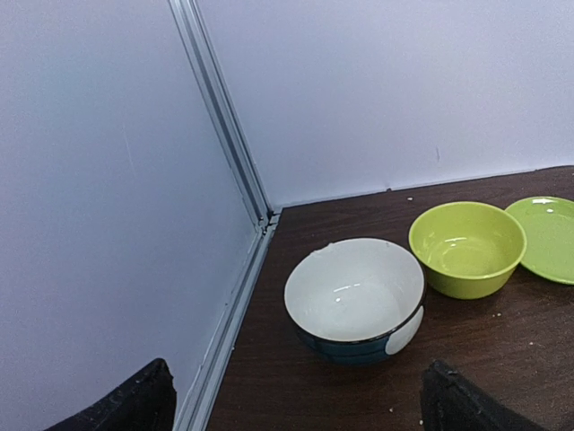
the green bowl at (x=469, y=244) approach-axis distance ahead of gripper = 18.8cm
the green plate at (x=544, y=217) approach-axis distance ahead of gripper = 20.1cm
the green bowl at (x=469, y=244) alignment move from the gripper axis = 18.2cm to the right, 4.9cm down
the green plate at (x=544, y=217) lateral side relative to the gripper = right
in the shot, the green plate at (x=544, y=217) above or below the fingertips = above
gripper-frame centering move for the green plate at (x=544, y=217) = 30.3cm to the right, 2.2cm down
